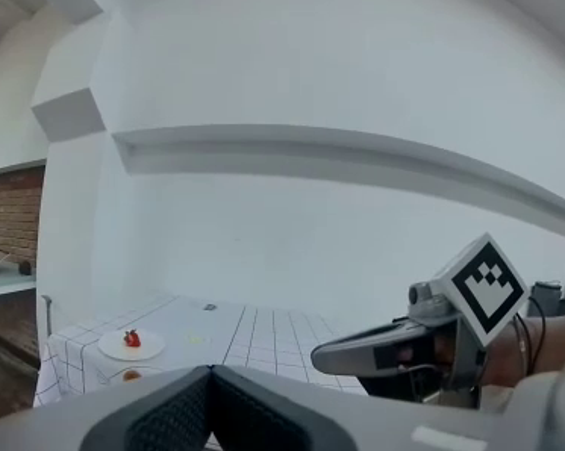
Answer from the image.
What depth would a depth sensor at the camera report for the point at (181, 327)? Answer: About 57.6 centimeters
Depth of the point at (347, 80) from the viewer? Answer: About 90.7 centimeters
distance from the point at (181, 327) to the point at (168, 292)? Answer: About 41.5 centimeters
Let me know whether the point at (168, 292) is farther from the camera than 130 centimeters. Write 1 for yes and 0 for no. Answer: 0
